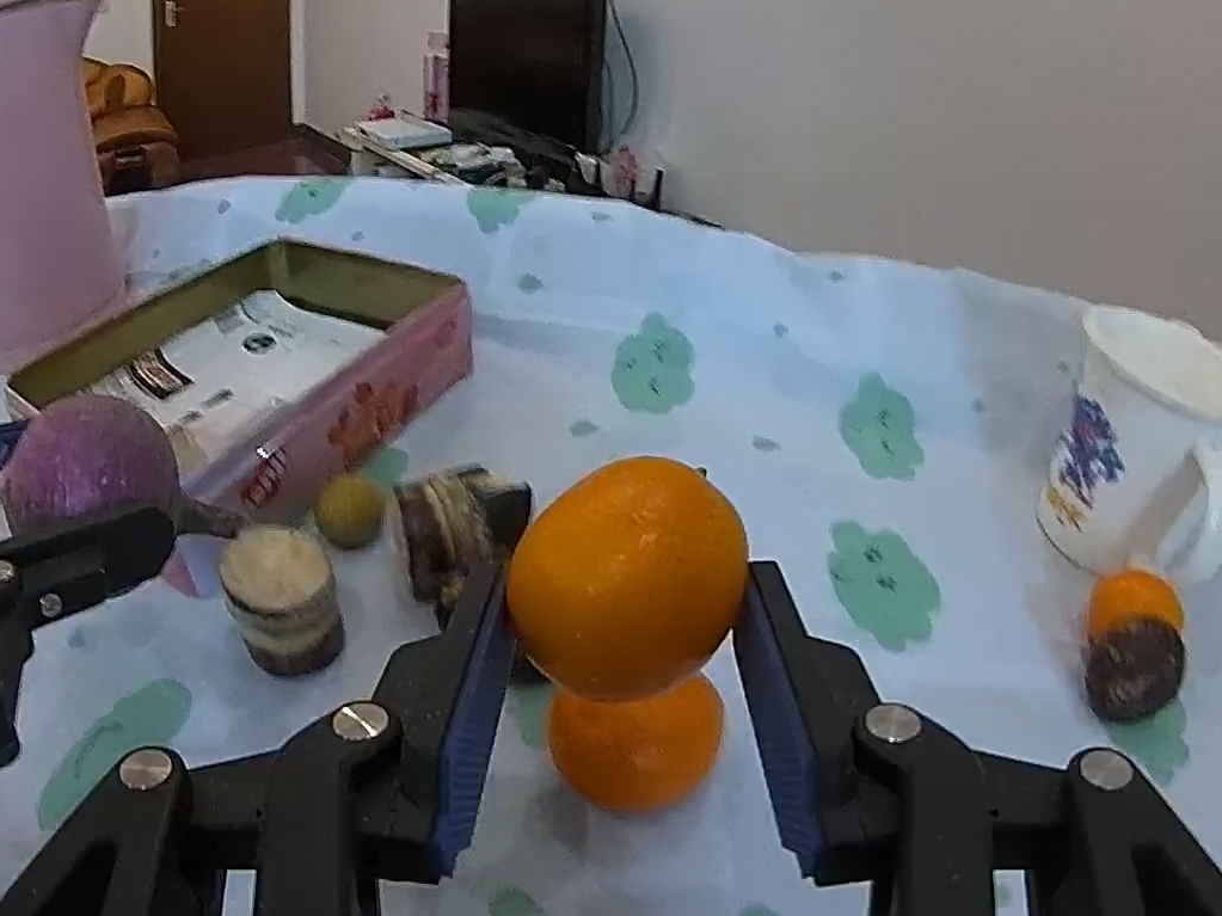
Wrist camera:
(1) The location of the purple fruit near (88,456): how do I move the white mug near (1144,489) there, using the camera's left/right, up/down and forward/back?
Solution: Left: 33 centimetres, up: 2 centimetres and back: 11 centimetres.
(2) Would getting the white mug to the big orange near (626,575) involve moving it closer to the camera or farther from the camera?
Solution: Closer.
(3) To reach the purple fruit near (88,456), which way would the big orange near (626,575) need to slide across the image, right or left?
Solution: Left.
(4) With the dark round fruit near (1131,677) as the goal, is the required motion of the purple fruit near (88,456) to the left or to the right in the image?
Solution: Right.
(5) To head to the purple fruit near (88,456), should the dark round fruit near (1131,677) move down or up in the image?
Solution: Up.
(6) Robot gripper fingers open to 2.1 centimetres: is the big orange near (626,575) narrow enough to fit between them?
Solution: No.
(7) hey, quick one: if someone slid the purple fruit near (88,456) over to the dark round fruit near (1131,677), would it be getting closer to the camera or farther from it?
Solution: Farther.
